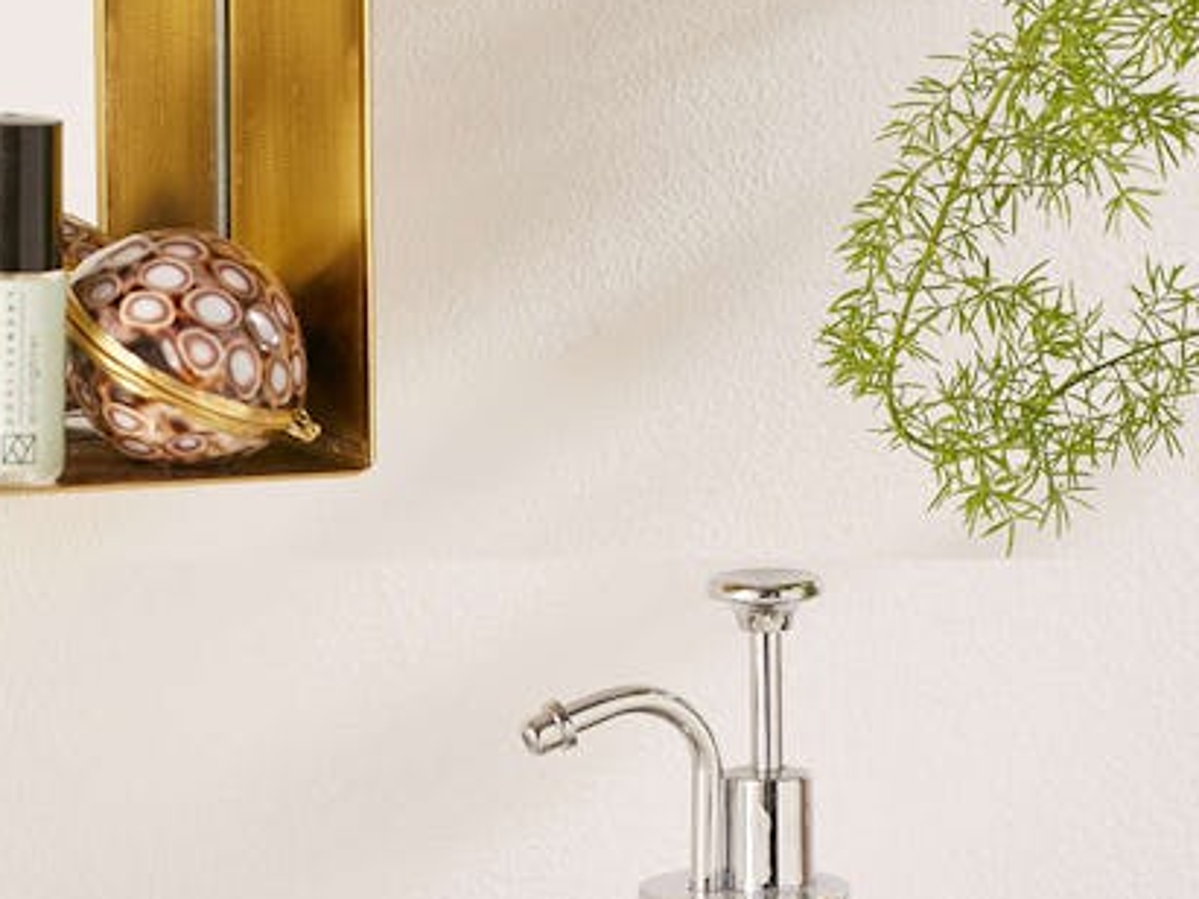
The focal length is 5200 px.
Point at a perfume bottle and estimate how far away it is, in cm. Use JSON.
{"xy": [7, 302], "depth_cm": 109.0}
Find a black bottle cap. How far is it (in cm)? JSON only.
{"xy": [10, 194], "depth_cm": 108.2}
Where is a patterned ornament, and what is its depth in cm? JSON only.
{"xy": [185, 348], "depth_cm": 111.6}
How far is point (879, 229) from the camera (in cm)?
120.6
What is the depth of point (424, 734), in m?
1.219
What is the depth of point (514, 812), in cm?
123.4
